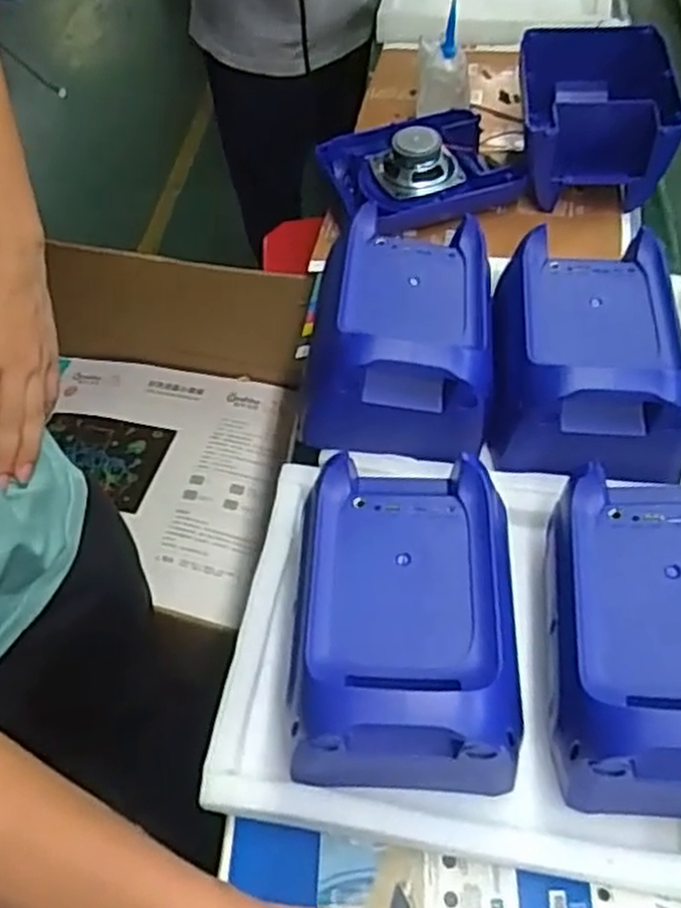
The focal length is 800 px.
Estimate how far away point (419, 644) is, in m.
0.524
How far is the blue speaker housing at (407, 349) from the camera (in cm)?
73.5
